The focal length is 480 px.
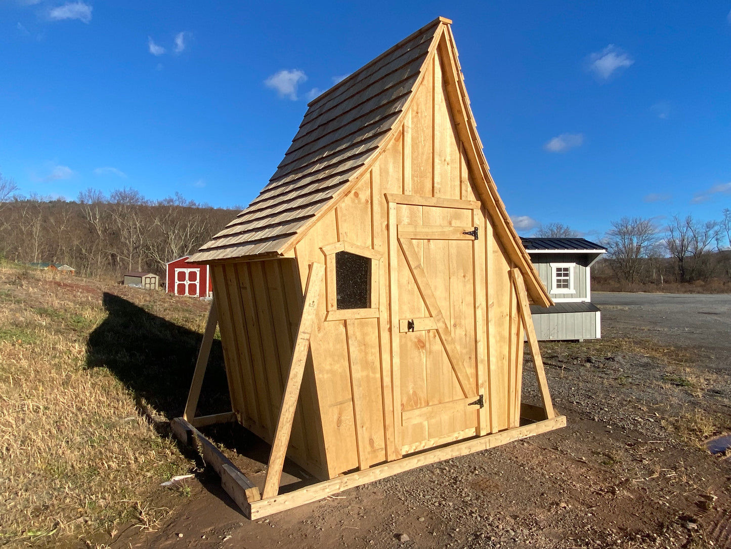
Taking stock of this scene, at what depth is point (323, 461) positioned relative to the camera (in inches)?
180

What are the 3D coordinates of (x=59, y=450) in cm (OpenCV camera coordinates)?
(-345, 198, 541)

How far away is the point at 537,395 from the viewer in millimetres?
8914

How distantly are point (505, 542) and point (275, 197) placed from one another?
438 cm

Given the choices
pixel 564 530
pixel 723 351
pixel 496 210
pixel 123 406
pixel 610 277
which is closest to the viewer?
pixel 564 530

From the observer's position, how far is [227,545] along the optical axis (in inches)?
149

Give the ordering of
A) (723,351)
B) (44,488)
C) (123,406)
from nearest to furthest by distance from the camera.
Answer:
(44,488)
(123,406)
(723,351)

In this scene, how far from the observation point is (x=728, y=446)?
236 inches

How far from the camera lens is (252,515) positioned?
400 cm

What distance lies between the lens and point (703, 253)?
64.2 metres

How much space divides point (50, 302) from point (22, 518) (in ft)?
29.8

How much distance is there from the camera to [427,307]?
5.22m

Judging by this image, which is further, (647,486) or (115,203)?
(115,203)

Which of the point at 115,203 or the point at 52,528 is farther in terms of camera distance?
the point at 115,203

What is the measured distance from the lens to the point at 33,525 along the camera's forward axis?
4.07 metres

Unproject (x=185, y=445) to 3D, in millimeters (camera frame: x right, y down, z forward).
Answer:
(-2211, 2102, 5906)

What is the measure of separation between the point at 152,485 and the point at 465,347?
367cm

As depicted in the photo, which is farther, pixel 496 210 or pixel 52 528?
pixel 496 210

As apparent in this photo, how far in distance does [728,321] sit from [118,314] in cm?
2602

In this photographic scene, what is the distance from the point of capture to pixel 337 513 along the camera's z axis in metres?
4.25

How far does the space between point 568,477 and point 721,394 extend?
583 centimetres

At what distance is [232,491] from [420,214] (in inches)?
132

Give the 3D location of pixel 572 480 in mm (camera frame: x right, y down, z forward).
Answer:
(2145, 2132, 4973)
